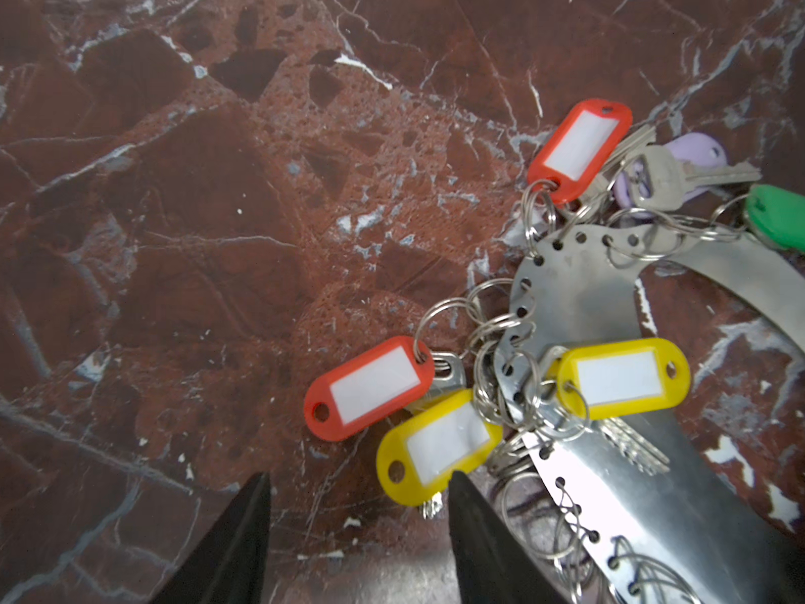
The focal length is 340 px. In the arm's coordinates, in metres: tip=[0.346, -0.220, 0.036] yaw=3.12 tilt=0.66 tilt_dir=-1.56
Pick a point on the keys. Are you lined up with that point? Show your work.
Keys: pixel (620, 378)
Where the gripper would land if lowered vertically: (356, 468)
Error right in the picture ≈ 0.091 m
Error up in the picture ≈ 0.029 m
Picture right, in the arm's axes = (cos(yaw), sin(yaw)) = (cos(3.12), sin(3.12)) = (-1.000, 0.022)
Picture up, in the arm's axes = (-sin(yaw), cos(yaw)) = (-0.022, -1.000)
Move = error right × picture right + error up × picture up = 0.091 × (-1.000, 0.022) + 0.029 × (-0.022, -1.000) = (-0.092, -0.027) m
Target = tip + move = (0.346, -0.220) + (-0.092, -0.027) = (0.254, -0.247) m
Length of the move = √((-0.092)² + (-0.027)²) = 0.096 m
Lined up (within 0.02 m)? 0.096 ≥ 0.02, so no
